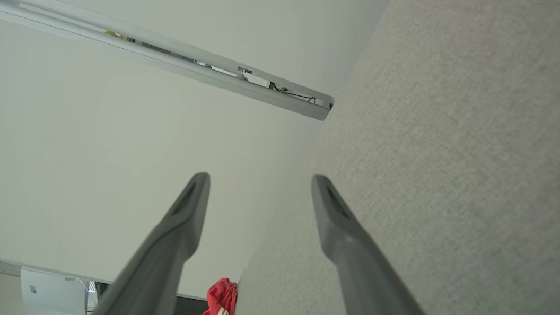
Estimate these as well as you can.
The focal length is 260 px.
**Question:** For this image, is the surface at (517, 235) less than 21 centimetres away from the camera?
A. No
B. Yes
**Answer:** B

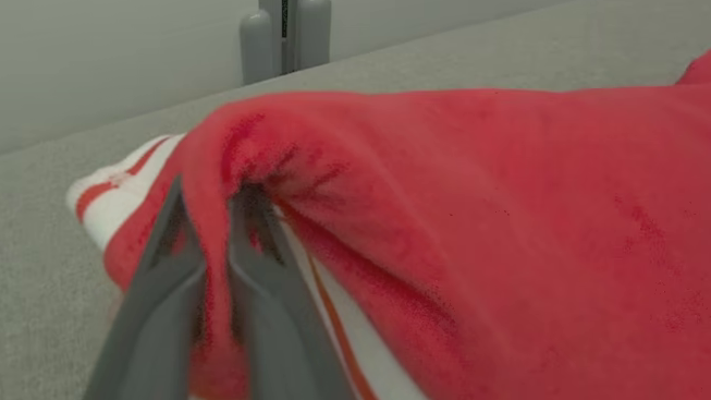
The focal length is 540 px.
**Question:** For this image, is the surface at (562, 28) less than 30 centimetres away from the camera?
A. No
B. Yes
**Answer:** A

